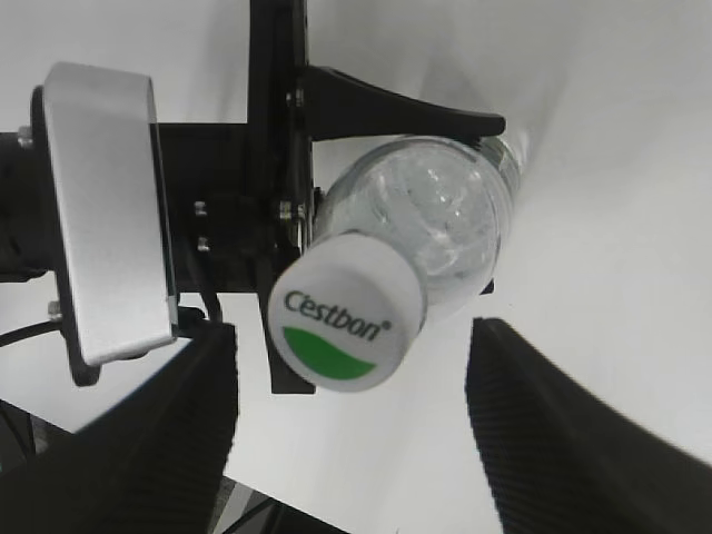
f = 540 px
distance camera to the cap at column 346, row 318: 11.9 centimetres
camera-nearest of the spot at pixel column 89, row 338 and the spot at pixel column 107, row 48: the spot at pixel column 89, row 338
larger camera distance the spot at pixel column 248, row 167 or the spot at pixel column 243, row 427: the spot at pixel column 243, row 427
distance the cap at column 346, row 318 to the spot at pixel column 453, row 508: 27.3 centimetres
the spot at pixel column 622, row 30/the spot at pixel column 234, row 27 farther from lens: the spot at pixel column 234, row 27
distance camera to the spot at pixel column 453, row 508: 34.1 centimetres
